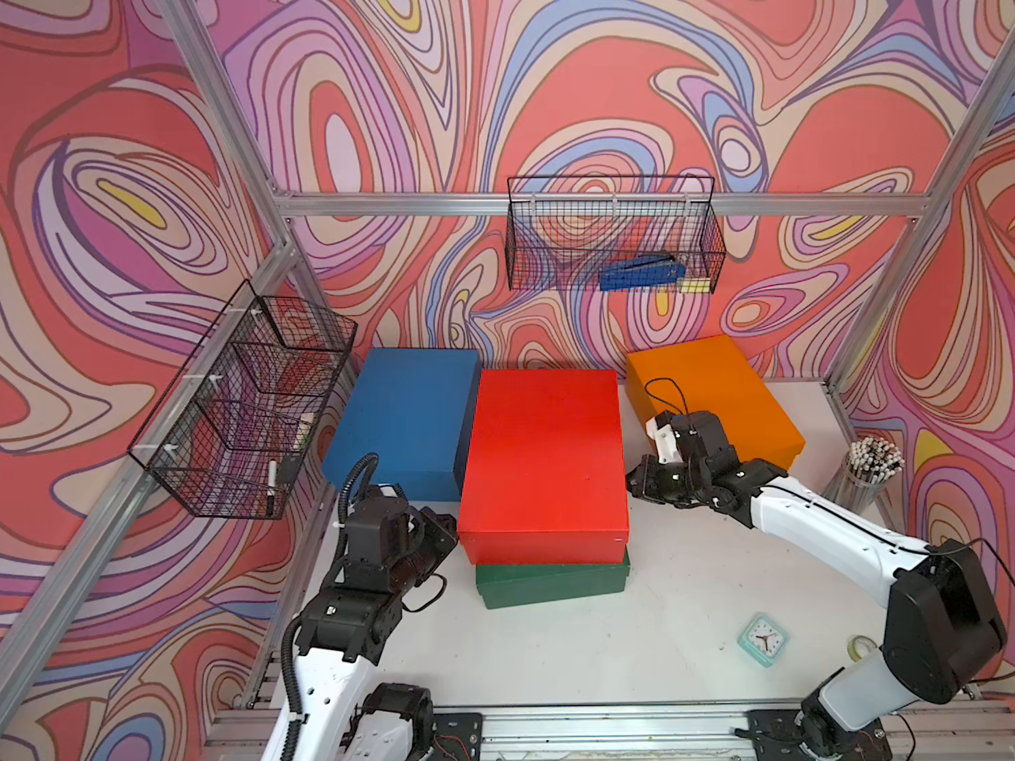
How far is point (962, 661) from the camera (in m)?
0.447
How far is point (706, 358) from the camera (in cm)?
113.1
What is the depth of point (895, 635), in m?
0.466
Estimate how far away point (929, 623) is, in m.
0.433
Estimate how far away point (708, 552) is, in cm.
95.0
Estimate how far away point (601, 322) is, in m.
1.148
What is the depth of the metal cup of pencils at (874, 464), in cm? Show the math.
Edges: (864, 489), (883, 438)
Physical size ≈ 9.6 cm
Size in pixels = √((883 - 864)² + (489 - 438)²) = 54 px
Focal length ≈ 500 px
Depth = focal length · physical size / size in pixels = 500 · 9.6 / 54 = 88.9 cm
